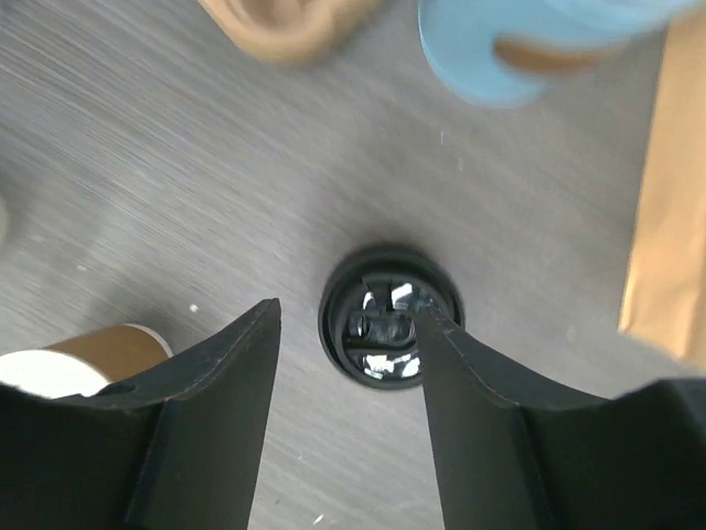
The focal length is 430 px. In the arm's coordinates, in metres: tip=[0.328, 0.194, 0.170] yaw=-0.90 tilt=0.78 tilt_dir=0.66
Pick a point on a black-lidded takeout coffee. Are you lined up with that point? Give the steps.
Black-lidded takeout coffee: at (377, 329)
Where the gripper would land if it went straight down: (347, 283)
Offset right in the picture ≈ 0.017 m
Offset up in the picture ≈ -0.025 m
Picture right, in the arm's axes = (cos(yaw), sin(yaw)) = (cos(-0.90), sin(-0.90)) = (0.622, -0.783)
Picture up, in the arm's axes = (-sin(yaw), cos(yaw)) = (0.783, 0.622)
Move = offset right × picture right + offset up × picture up = 0.017 × (0.622, -0.783) + (-0.025) × (0.783, 0.622) = (-0.009, -0.029) m
New position = tip + move = (0.328, 0.194) + (-0.009, -0.029) = (0.319, 0.165) m
Length of the move = √((-0.009)² + (-0.029)²) = 0.030 m
Lined up (within 0.02 m)? 0.030 ≥ 0.02, so no
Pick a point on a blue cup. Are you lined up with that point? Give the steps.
Blue cup: at (492, 56)
Where the gripper would land if it went straight down: (347, 283)
Offset right in the picture ≈ 0.070 m
Offset up in the picture ≈ 0.114 m
Picture right, in the arm's axes = (cos(yaw), sin(yaw)) = (cos(-0.90), sin(-0.90)) = (0.622, -0.783)
Picture up, in the arm's axes = (-sin(yaw), cos(yaw)) = (0.783, 0.622)
Move = offset right × picture right + offset up × picture up = 0.070 × (0.622, -0.783) + 0.114 × (0.783, 0.622) = (0.133, 0.016) m
New position = tip + move = (0.328, 0.194) + (0.133, 0.016) = (0.461, 0.210) m
Length of the move = √(0.133² + 0.016²) = 0.134 m
Lined up (within 0.02 m)? 0.134 ≥ 0.02, so no
